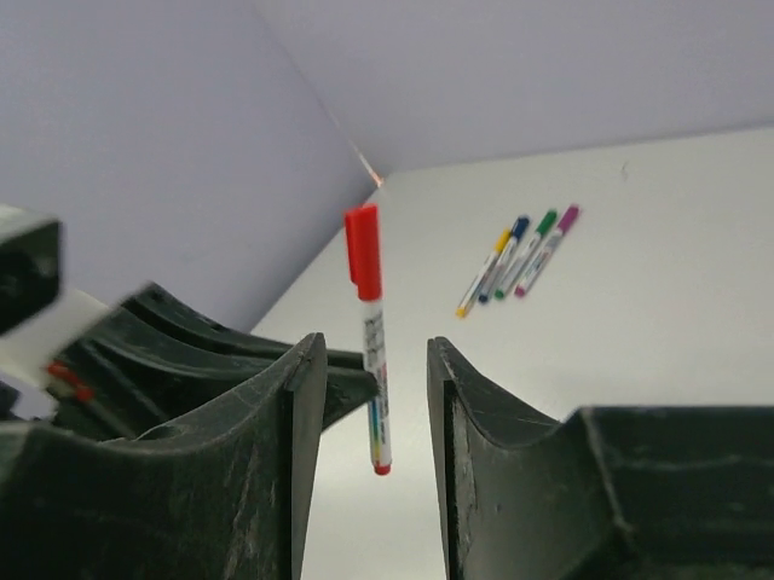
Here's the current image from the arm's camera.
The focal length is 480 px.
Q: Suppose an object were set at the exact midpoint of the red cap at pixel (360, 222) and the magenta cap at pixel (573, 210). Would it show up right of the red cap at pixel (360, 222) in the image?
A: yes
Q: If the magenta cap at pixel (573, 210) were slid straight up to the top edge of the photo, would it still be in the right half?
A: yes
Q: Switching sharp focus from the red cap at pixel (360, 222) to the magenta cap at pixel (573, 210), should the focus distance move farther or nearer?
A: farther
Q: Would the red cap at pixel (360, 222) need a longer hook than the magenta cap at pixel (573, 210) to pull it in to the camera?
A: no
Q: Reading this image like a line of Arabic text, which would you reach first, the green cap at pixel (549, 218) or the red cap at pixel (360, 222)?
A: the green cap
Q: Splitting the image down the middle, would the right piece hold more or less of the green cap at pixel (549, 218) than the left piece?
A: more
